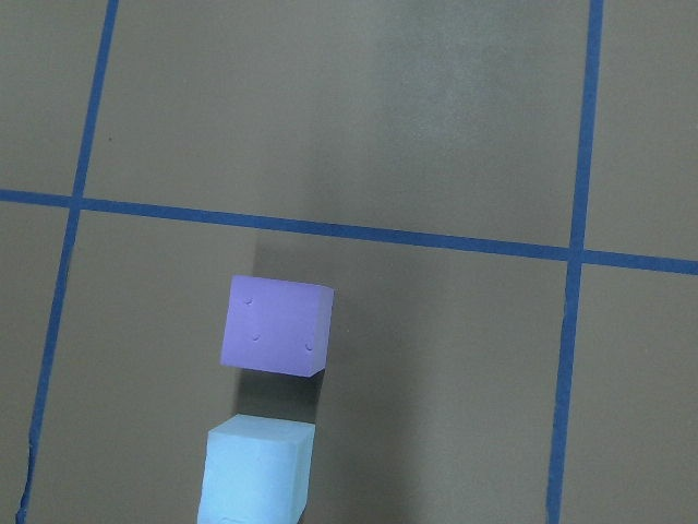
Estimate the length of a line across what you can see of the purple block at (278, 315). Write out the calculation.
Actual size ~ 5.9 cm
Endpoints: (272, 371), (283, 281)
Size in the image = sqrt((283 - 272)**2 + (371 - 281)**2) = 91 px
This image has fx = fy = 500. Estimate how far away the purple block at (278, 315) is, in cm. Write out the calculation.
Depth = focal length * actual size / size in the image = 500 * 5.9 / 91 = 32.4 cm
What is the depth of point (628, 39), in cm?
38.2
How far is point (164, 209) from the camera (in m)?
0.41
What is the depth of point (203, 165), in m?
0.41
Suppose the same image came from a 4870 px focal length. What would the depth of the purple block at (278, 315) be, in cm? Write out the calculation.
Depth = focal length * actual size / size in the image = 4870 * 5.9 / 91 = 315.7 cm
